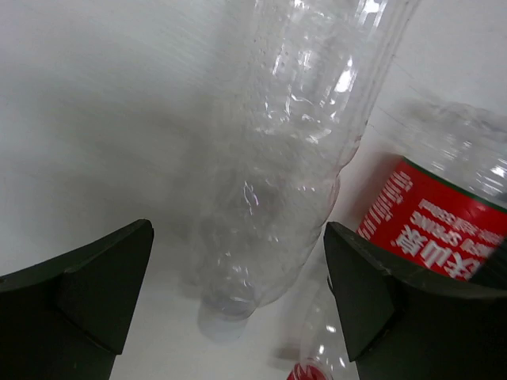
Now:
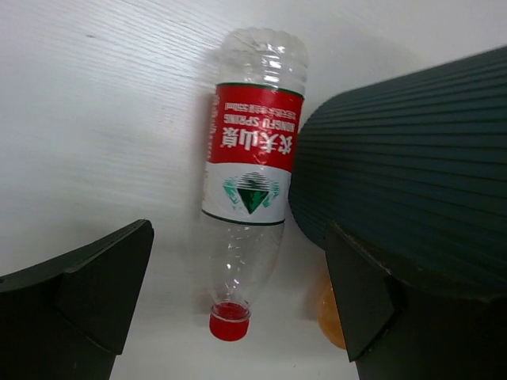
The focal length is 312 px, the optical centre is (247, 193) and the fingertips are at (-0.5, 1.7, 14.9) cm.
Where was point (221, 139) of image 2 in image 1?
[395, 236]
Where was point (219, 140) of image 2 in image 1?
[392, 235]
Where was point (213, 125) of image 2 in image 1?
[388, 210]
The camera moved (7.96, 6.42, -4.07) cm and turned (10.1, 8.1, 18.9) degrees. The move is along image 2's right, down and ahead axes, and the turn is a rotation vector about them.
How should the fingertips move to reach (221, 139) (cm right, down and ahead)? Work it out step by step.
Same point in image 1: (395, 236)
Lens distortion: small
Corrected for the turn = (395, 236) rotated by (-10.1, -8.1, -18.9) degrees = (362, 246)
Disparity in x = 362 - 221 = 141 px
Pixels from centre = 362 - 247 = 115 px
Depth = (focal length · move right - pixels from centre · move ahead) / disparity = (312 · 7.96 - 115 · (-4.07)) / 141 = (2483.52 - (-468.05)) / 141 = 2951.57 / 141 = 20.9 cm
Right of the camera = (x - centre x) · depth / focal length = (221 - 247) · 20.9 / 312 = -1.7 cm
Down from the camera = (y - centre y) · depth / focal length = (139 - 193) · 20.9 / 312 = -3.6 cm
From the fingertips = (right, down, depth) - fingertips = (-1.7, -3.6, 20.9) - (-0.5, 1.7, 14.9) = (-1.2, -5.3, 6.0) cm
Would the fingertips close on that exact spot? no
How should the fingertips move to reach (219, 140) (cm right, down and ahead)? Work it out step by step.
Same point in image 1: (392, 235)
Lens distortion: small
Corrected for the turn = (392, 235) rotated by (-10.1, -8.1, -18.9) degrees = (359, 246)
Disparity in x = 359 - 219 = 140 px
Pixels from centre = 359 - 247 = 112 px
Depth = (focal length · move right - pixels from centre · move ahead) / disparity = (312 · 7.96 - 112 · (-4.07)) / 140 = (2483.52 - (-455.84)) / 140 = 2939.36 / 140 = 21.0 cm
Right of the camera = (x - centre x) · depth / focal length = (219 - 247) · 21.0 / 312 = -1.9 cm
Down from the camera = (y - centre y) · depth / focal length = (140 - 193) · 21.0 / 312 = -3.6 cm
From the fingertips = (right, down, depth) - fingertips = (-1.9, -3.6, 21.0) - (-0.5, 1.7, 14.9) = (-1.4, -5.3, 6.1) cm
Would the fingertips close on that exact spot? no
